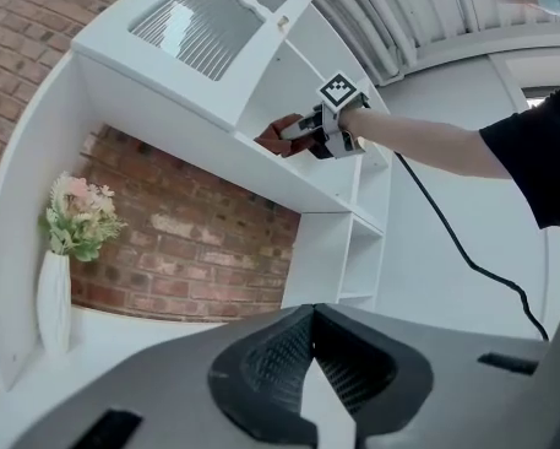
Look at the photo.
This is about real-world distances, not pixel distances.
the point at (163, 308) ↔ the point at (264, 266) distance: 0.375 m
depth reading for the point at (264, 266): 0.726 m
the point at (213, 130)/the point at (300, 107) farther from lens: The point at (300, 107)
